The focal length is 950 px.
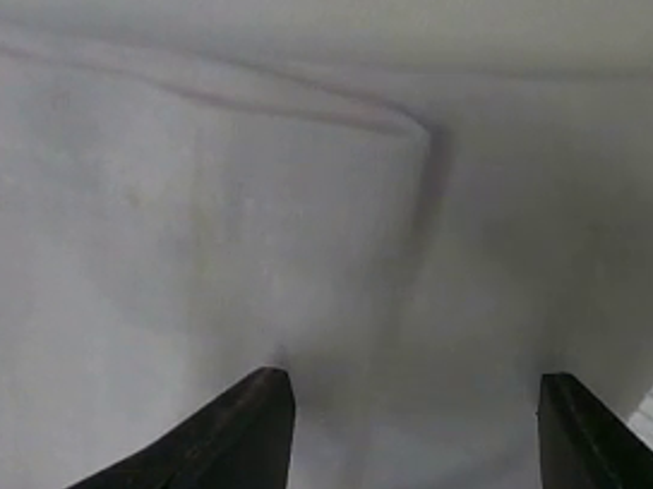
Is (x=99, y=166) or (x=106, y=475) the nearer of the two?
(x=106, y=475)

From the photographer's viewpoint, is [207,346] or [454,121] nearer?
[454,121]

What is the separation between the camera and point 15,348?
167mm

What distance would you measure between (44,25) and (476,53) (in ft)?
0.198

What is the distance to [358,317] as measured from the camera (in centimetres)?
15.0

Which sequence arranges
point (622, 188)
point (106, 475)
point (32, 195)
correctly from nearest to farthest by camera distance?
1. point (106, 475)
2. point (622, 188)
3. point (32, 195)

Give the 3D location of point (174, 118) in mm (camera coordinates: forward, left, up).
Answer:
(140, 22, 18)

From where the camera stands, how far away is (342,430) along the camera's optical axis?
0.529 ft

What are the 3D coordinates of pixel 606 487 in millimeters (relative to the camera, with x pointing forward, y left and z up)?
(91, -28, -25)

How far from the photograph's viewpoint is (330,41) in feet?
0.426

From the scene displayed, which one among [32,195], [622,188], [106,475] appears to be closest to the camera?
[106,475]

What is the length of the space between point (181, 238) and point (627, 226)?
6.8cm

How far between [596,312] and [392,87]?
4.6 cm

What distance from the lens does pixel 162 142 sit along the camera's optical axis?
143 mm

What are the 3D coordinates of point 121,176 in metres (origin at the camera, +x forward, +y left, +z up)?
(0.147, 0.030, 0.010)

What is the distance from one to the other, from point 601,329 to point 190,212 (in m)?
0.065

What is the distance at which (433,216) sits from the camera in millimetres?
139

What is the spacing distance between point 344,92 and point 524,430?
0.064 m

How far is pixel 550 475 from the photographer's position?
13.1 centimetres

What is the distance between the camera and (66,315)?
0.161 m

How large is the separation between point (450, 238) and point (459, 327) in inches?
0.62

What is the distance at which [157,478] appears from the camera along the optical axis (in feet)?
0.329

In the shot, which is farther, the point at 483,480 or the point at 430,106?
the point at 483,480
